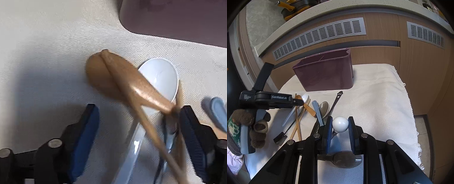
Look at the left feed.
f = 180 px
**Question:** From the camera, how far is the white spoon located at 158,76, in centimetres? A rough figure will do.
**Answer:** Approximately 15 cm

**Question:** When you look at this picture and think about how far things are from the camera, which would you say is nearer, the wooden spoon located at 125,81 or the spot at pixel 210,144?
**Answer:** The spot at pixel 210,144

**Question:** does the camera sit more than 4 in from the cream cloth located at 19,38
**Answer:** Yes

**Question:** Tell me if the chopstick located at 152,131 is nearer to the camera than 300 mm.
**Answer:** Yes

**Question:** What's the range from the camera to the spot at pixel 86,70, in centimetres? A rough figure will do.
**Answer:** Approximately 14 cm

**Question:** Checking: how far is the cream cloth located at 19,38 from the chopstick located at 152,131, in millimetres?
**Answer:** Approximately 131 mm

